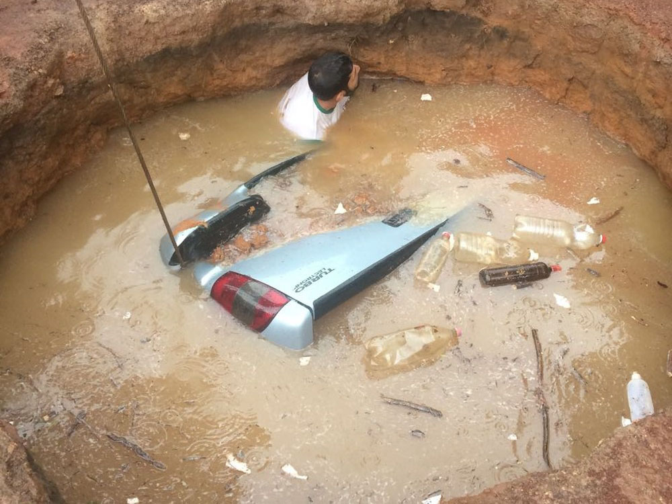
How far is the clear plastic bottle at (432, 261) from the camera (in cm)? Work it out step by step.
Endpoints: (447, 232), (422, 283)
Actual size ≈ 33.9 cm
Size in pixels = √((447 − 422)² + (283 − 232)²) = 57 px
Focal length ≈ 540 px
Distance from the camera = focal length × actual size ÷ size in pixels = 540 × 33.9 ÷ 57 = 321.2 cm
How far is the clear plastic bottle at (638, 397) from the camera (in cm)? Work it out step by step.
Endpoints: (635, 372), (642, 418)
Actual size ≈ 23.7 cm
Size in pixels = √((642 − 635)² + (418 − 372)²) = 47 px
Distance from the camera = focal length × actual size ÷ size in pixels = 540 × 23.7 ÷ 47 = 272.3 cm
